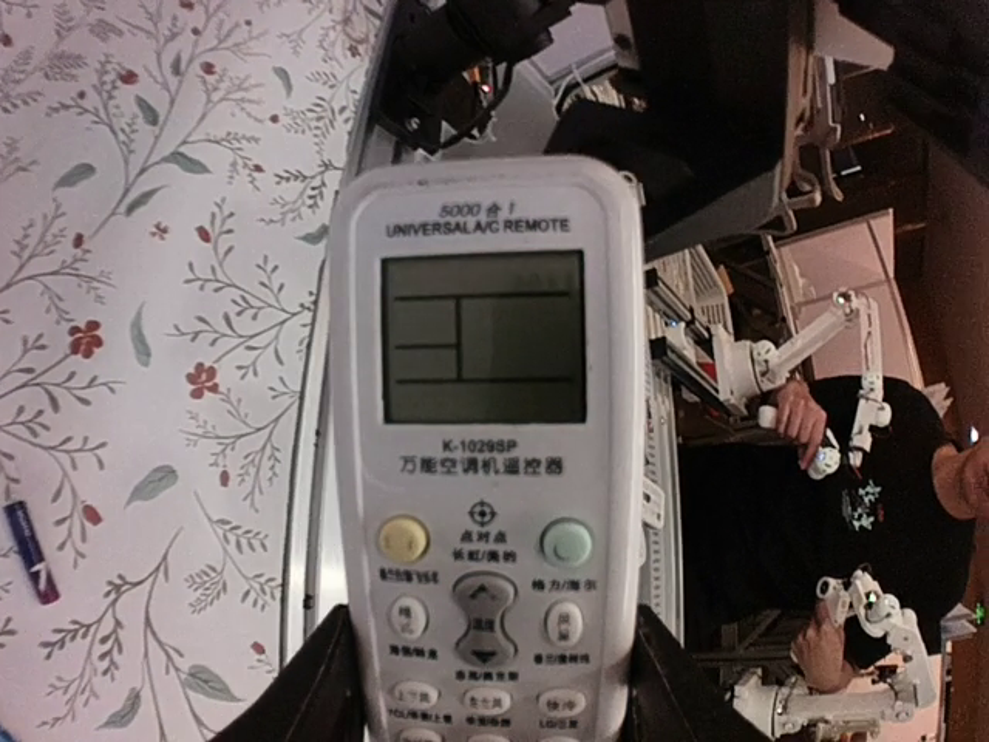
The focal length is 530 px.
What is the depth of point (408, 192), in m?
0.07
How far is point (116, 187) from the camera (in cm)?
21.1
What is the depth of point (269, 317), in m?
0.27
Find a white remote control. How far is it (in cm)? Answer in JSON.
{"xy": [489, 362], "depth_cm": 7.0}
